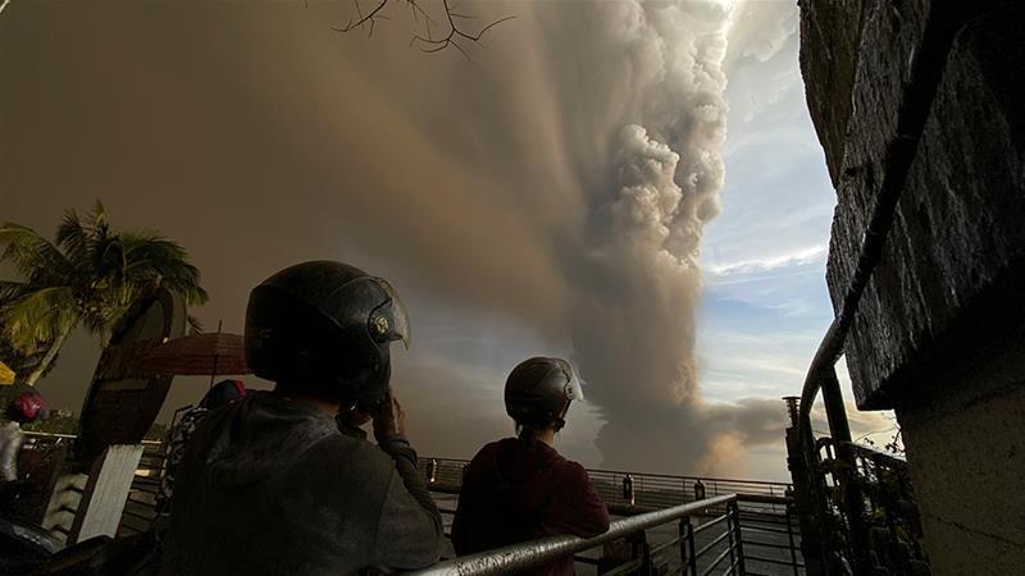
Is the black motorcycle helmet at (x=326, y=332) more than 2000 millimeters from where the picture was taken? True or false?
Answer: false
Is the spot at (x=347, y=312) more than 2000 millimeters from where the picture was taken? True or false?
Answer: false
Is the helmet visor at (x=392, y=315) more than 2000 millimeters from where the picture was taken? True or false?
Answer: false
